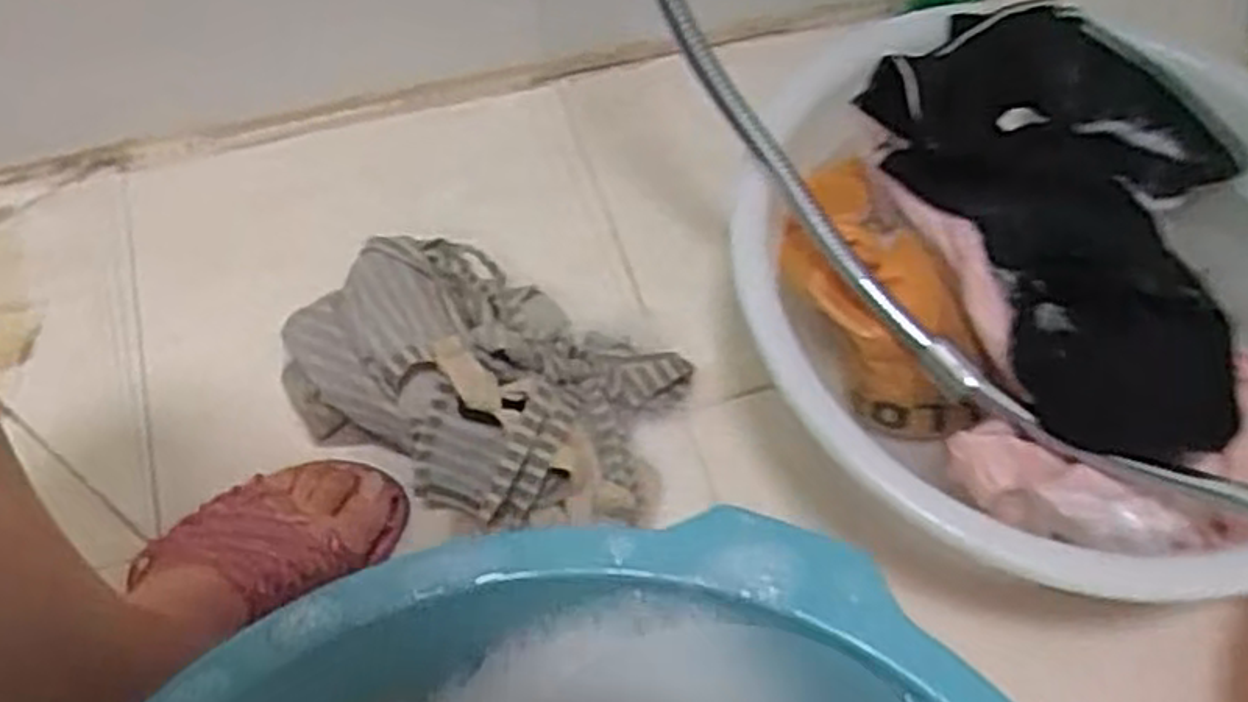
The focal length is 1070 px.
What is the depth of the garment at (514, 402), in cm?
60.8
